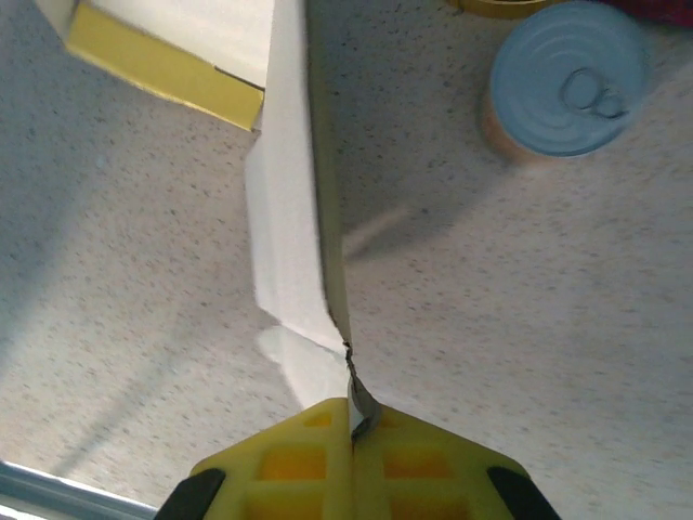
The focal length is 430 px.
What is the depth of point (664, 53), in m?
0.255
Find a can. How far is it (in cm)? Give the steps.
Position in the image: (570, 70)
Edges: (492, 66), (643, 93)
Apparent size = sqrt((643 - 492)**2 + (93 - 66)**2) = 153 px
Actual size ~ 7.4 cm
Depth = focal length * actual size / apparent size = 430 * 7.4 / 153 = 20.8 cm
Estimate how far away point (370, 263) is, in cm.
30.3
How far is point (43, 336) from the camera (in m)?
0.360
